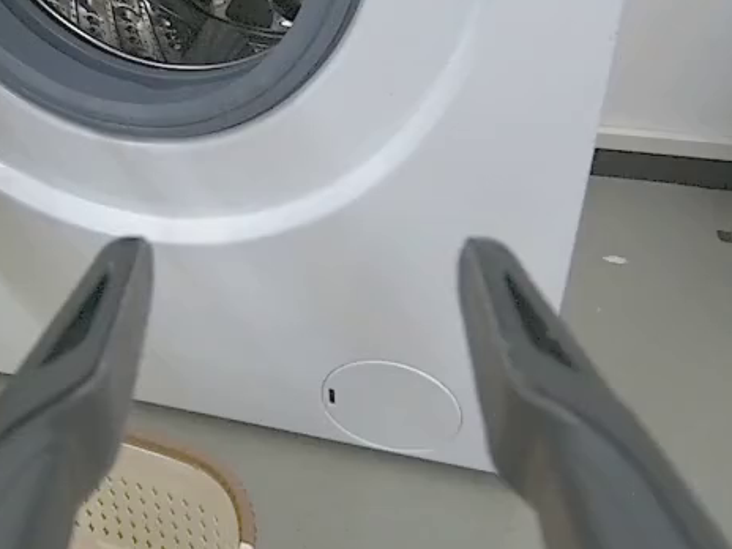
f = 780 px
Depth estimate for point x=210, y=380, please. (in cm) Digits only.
68
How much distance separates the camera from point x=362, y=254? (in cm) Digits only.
55
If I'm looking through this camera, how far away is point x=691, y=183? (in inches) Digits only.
41
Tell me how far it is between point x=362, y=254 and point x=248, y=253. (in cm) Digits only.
9
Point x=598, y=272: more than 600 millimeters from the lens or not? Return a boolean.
true
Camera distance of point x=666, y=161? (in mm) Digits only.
1025
